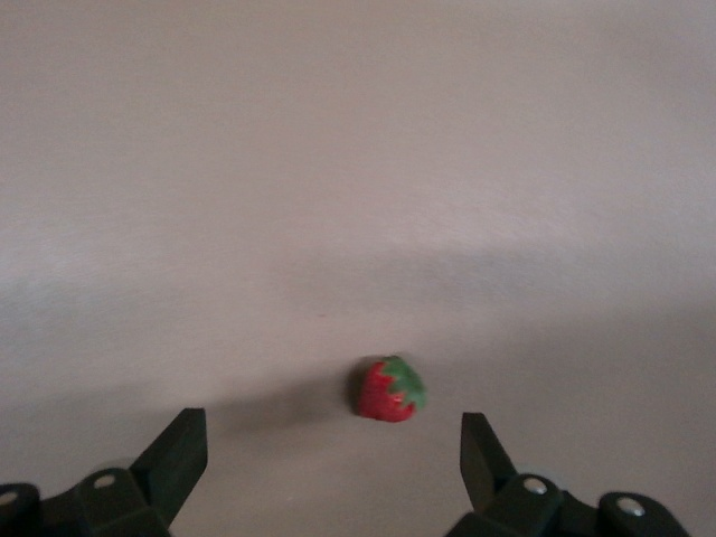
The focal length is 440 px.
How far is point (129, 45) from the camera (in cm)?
20.8
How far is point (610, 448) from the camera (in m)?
0.27
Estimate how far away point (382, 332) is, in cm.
23.4
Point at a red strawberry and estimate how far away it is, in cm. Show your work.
Location: (394, 391)
Endpoints: (391, 356), (391, 421)
Span in pixels = 421 - 356 = 65 px
Real span: about 3.1 cm
Distance from the camera = focal length * real span / span in pixels = 440 * 3.1 / 65 = 21.0 cm
